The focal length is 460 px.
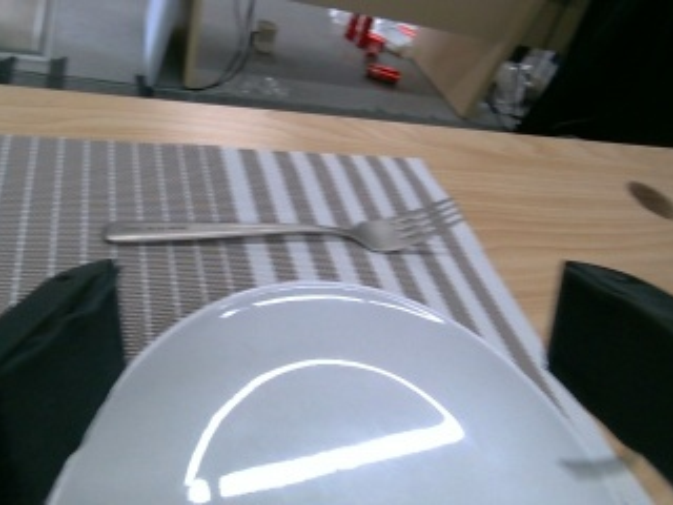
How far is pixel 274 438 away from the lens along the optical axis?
166 mm

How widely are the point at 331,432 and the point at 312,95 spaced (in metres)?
1.668

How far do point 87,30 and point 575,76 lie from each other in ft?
5.281

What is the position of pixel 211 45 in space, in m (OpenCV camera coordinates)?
(-0.485, -0.801, 1.719)

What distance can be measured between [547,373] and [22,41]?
68.55 inches

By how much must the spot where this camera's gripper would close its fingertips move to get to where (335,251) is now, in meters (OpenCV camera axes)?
(0.000, -0.008, 0.137)

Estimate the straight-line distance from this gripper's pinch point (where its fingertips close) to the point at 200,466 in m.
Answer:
0.086

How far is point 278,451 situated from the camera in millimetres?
164

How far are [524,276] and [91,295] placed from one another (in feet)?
0.885

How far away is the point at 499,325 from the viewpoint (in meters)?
0.256

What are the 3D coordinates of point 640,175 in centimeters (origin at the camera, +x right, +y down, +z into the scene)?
(28.5, -7.3, 45.7)

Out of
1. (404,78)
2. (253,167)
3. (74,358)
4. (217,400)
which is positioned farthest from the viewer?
(404,78)

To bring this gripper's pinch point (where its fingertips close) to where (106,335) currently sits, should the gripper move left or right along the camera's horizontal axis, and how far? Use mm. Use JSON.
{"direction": "left", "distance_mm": 38}

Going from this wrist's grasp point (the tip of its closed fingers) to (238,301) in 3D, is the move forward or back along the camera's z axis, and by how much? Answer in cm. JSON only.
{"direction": "forward", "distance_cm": 7.0}

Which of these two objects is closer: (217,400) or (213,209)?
(217,400)

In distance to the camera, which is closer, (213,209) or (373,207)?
(213,209)

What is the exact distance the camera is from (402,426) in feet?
0.621

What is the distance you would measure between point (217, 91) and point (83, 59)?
1.445 ft

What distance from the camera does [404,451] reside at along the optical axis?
0.599 feet

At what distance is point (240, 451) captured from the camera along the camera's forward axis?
0.520ft

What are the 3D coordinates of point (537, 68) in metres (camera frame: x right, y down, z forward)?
(0.982, -0.909, 2.341)

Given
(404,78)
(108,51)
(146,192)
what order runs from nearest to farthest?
(146,192), (108,51), (404,78)

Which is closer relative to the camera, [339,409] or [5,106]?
[339,409]

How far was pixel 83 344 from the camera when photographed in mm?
68

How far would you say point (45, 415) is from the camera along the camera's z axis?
0.198 ft

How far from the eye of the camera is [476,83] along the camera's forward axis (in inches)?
76.23

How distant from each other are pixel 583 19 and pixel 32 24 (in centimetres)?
175.0
